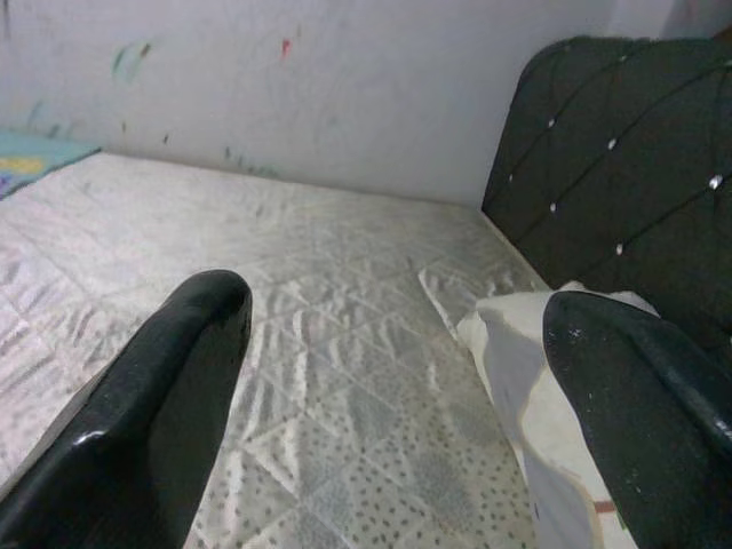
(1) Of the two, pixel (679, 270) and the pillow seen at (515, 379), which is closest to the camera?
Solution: The pillow seen at (515, 379)
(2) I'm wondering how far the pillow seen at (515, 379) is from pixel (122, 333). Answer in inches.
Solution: Approx. 21.6 inches
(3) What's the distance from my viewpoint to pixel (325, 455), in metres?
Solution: Approx. 0.551 metres
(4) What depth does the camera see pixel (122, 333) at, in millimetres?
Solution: Approx. 666 millimetres
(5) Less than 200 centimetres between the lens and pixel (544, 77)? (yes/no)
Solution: Yes
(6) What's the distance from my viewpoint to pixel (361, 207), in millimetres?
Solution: Approx. 1346 millimetres
